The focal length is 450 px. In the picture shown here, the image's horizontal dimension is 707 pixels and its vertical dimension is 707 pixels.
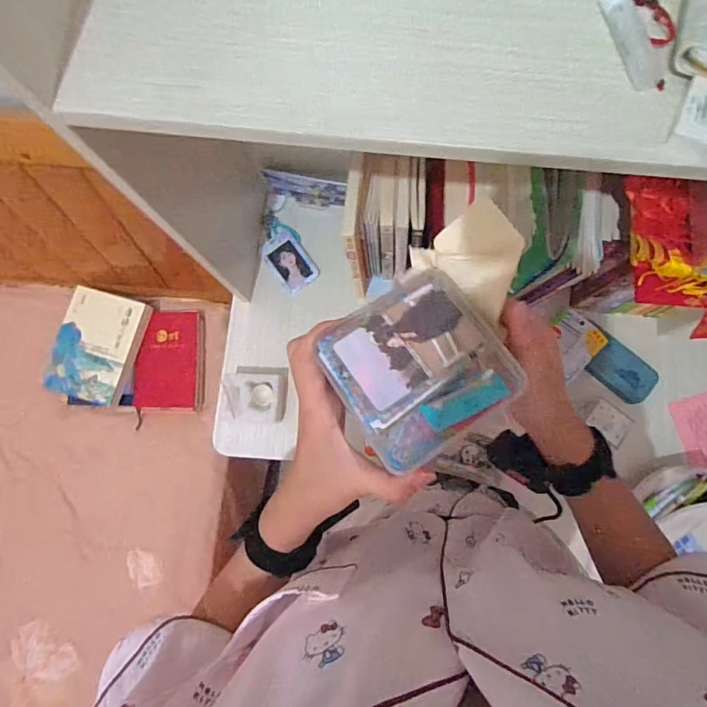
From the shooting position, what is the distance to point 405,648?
251 mm

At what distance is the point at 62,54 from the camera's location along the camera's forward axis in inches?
14.25

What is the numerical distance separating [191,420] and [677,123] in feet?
3.441

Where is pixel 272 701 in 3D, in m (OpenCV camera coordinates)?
(-0.039, 0.173, 0.234)

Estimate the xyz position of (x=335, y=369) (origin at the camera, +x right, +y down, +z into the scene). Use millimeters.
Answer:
(-10, 10, 295)

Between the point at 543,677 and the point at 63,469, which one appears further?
the point at 63,469

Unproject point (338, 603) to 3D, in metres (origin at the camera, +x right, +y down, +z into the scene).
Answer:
(-0.008, 0.154, 0.285)

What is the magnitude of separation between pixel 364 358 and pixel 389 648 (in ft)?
0.543

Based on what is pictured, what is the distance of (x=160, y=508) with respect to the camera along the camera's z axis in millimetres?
1105

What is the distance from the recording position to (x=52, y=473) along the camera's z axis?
1.104 metres

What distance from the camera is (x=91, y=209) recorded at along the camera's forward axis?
92.6cm

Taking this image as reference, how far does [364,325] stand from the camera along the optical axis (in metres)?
0.303

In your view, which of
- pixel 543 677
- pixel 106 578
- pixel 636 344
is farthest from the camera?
pixel 106 578

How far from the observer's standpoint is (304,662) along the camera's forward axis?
0.252m

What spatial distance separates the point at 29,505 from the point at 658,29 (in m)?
1.365

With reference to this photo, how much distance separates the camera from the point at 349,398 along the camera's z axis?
0.288 meters

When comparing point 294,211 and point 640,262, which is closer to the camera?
point 640,262

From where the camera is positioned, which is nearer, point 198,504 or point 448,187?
point 448,187

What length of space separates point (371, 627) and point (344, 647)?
18 millimetres

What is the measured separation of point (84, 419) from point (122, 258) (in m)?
0.377

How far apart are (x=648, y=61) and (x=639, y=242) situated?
232 millimetres

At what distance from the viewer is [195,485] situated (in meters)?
1.100

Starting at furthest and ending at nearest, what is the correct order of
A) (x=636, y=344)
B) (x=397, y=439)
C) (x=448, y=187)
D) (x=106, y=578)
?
(x=106, y=578), (x=636, y=344), (x=448, y=187), (x=397, y=439)
